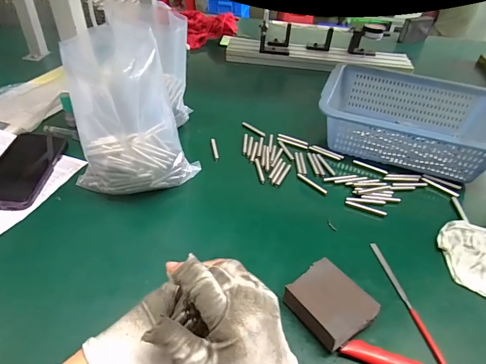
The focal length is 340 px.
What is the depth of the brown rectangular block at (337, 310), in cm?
36.6
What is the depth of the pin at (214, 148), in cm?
60.1
